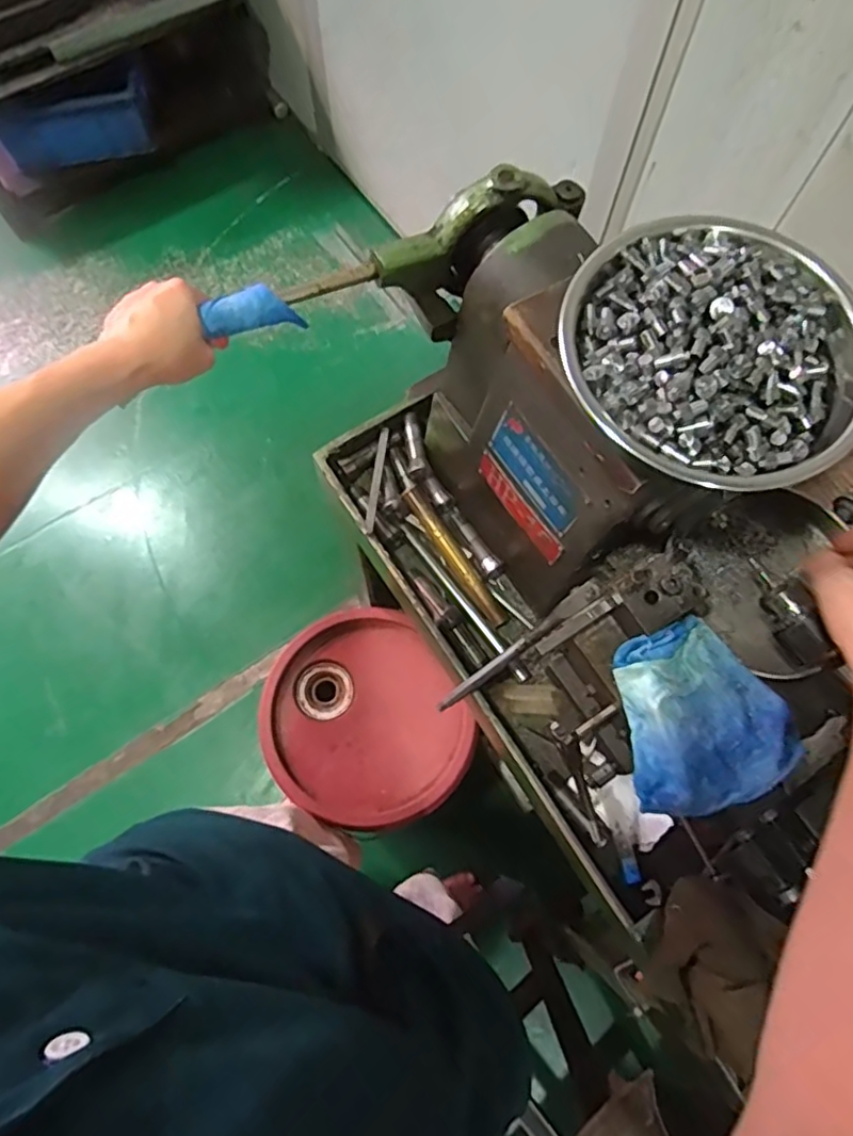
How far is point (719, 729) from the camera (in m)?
0.399
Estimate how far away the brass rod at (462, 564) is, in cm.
65.4
